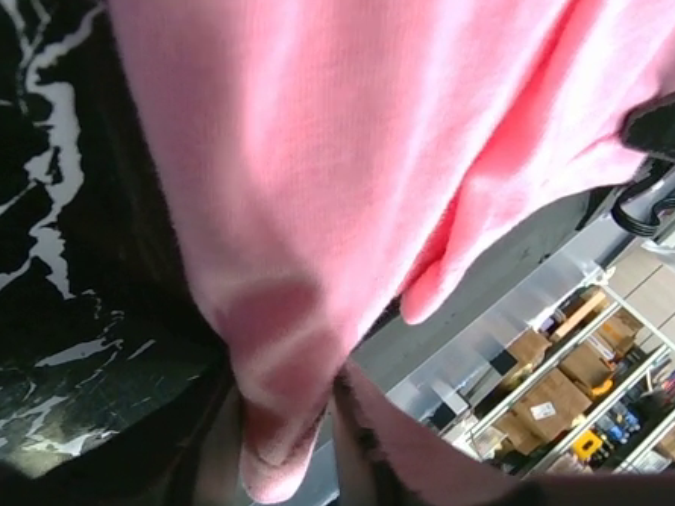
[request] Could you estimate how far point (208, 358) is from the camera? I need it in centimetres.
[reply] Point (208, 358) sits about 13.9 centimeters away.
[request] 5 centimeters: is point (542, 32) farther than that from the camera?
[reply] yep
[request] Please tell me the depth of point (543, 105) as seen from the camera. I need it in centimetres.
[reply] Point (543, 105) sits about 12.5 centimeters away.
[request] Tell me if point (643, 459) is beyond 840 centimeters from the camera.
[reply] nope
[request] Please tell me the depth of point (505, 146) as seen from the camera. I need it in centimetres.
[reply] I'd say 12.9 centimeters.
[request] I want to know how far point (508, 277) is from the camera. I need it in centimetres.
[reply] 33.4 centimeters from the camera.
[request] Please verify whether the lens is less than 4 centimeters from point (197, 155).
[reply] nope
